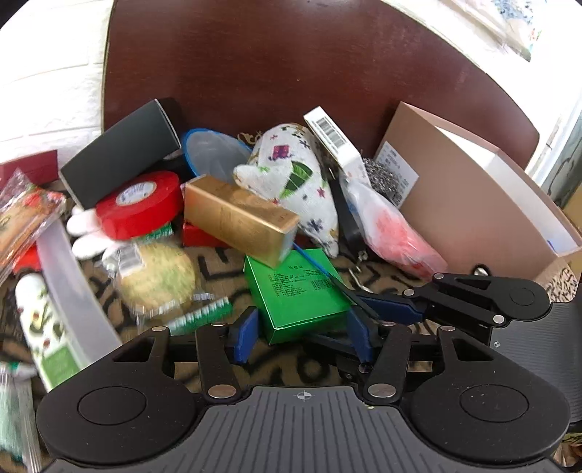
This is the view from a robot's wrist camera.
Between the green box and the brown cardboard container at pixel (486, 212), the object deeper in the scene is the brown cardboard container.
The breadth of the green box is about 47 millimeters.
